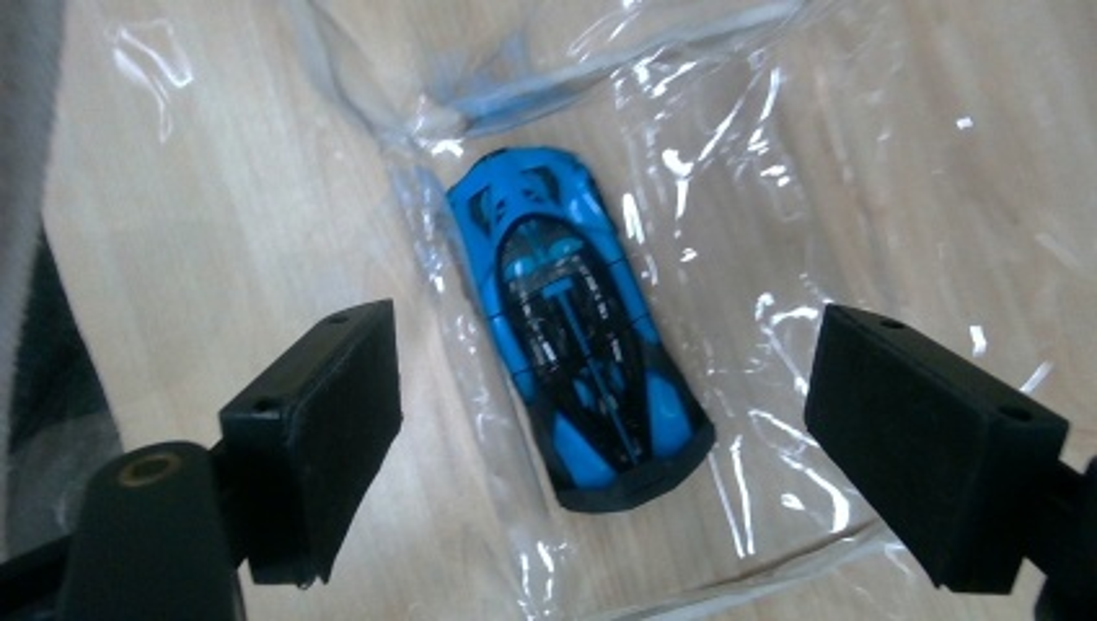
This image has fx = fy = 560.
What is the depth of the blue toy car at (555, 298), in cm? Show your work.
Real span ≈ 15.3 cm
Opposite edges: (487, 155), (651, 498)
Span in pixels = sqrt((651 - 487)^2 + (498 - 155)^2) = 380 px
Depth = focal length * real span / span in pixels = 560 * 15.3 / 380 = 22.5 cm
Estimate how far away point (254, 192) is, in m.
0.24
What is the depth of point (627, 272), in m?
0.23
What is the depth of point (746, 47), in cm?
25.5
